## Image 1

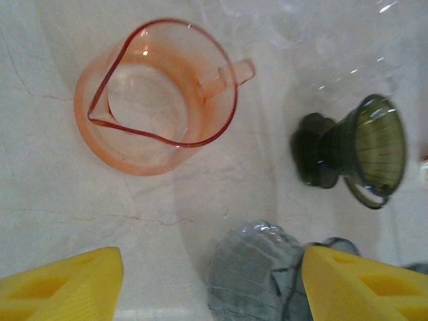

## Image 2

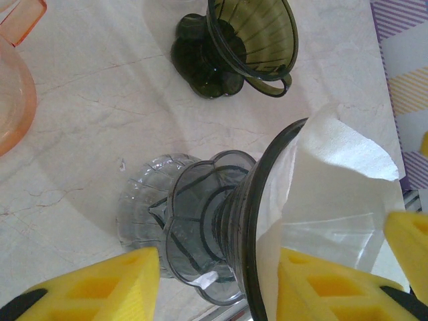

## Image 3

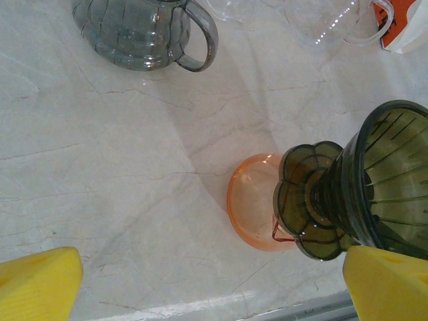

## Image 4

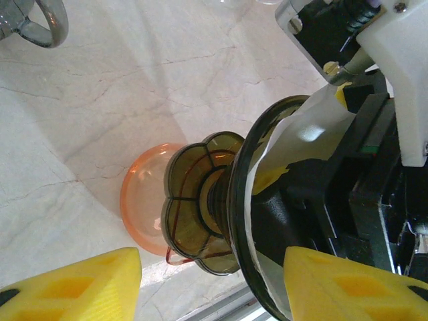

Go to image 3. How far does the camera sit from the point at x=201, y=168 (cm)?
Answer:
27.3 cm.
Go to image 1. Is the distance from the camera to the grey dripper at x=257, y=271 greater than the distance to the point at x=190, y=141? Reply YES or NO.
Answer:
NO
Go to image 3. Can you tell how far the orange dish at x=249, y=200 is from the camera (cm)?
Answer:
Around 28.6 cm.
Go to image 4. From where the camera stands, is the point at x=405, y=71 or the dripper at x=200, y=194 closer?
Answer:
Closer: the point at x=405, y=71
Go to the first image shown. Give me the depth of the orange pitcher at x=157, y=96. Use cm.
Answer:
Somewhere near 23.1 cm.
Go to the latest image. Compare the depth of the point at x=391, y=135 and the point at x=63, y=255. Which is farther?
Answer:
It's the point at x=63, y=255.
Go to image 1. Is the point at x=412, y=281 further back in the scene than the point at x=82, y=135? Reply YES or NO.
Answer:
NO
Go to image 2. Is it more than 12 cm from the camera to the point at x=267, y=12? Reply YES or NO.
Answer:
YES
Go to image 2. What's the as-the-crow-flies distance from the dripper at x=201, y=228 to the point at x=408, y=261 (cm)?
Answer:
Around 9.7 cm, point to point.
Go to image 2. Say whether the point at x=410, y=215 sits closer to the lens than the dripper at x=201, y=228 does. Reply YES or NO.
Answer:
YES
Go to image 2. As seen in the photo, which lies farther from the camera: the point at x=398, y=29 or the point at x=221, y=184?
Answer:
The point at x=398, y=29 is more distant.
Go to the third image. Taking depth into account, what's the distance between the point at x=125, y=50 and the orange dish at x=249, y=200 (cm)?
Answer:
Somewhere around 19.1 cm.
